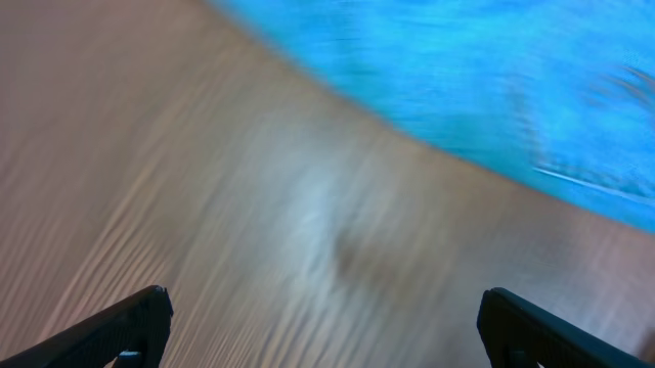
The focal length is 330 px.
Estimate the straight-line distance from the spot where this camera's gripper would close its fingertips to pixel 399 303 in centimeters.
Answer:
14.2

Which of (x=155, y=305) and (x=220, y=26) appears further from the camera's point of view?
(x=220, y=26)

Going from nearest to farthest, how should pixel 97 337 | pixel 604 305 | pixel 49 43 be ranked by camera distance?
pixel 97 337
pixel 604 305
pixel 49 43

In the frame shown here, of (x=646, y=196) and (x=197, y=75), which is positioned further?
(x=197, y=75)

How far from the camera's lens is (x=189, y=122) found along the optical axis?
0.850ft

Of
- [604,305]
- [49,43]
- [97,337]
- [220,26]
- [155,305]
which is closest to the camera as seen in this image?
[97,337]

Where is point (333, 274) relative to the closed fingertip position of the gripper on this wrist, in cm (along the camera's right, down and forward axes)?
(0.6, 2.9, 13.4)

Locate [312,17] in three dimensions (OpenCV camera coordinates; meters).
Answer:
(-0.009, -0.122, 0.246)

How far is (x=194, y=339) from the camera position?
0.805 ft

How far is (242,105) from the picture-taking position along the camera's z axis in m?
0.25

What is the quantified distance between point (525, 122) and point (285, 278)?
192 millimetres

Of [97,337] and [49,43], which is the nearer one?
[97,337]

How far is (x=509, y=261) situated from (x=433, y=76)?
13.1 centimetres

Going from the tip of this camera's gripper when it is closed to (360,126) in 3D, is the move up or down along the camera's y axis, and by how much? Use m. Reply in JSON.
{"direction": "up", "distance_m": 0.074}

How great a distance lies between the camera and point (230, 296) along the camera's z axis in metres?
0.24

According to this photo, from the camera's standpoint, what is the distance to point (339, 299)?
227 millimetres

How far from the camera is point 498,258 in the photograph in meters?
0.21

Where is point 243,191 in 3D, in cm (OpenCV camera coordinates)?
(-6.0, 0.7, 24.7)

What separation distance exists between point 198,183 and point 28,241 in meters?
0.17

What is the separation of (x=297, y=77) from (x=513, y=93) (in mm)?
148

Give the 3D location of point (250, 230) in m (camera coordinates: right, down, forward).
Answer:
(-0.054, 0.035, 0.243)

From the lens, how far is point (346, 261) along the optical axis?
0.23 m

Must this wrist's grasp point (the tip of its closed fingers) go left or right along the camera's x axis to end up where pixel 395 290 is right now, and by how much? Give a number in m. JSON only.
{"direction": "right", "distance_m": 0.047}

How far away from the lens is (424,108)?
0.740 feet

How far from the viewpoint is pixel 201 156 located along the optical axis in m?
0.26

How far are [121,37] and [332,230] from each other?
0.24 metres

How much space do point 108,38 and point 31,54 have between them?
0.08m
